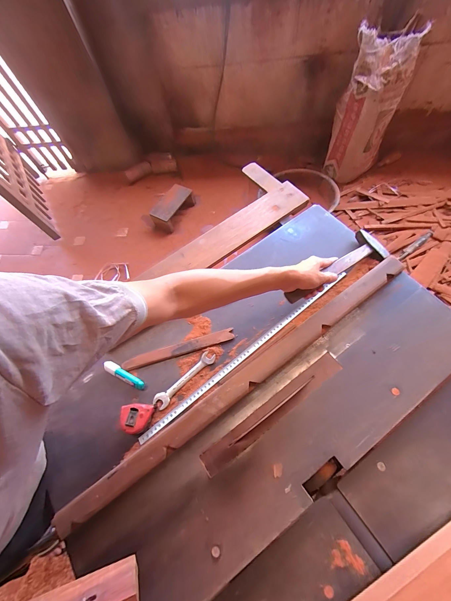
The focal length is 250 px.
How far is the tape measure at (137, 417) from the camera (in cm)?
52.4
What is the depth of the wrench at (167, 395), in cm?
55.8
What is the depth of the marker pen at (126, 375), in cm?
56.7
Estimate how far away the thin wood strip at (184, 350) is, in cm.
58.2
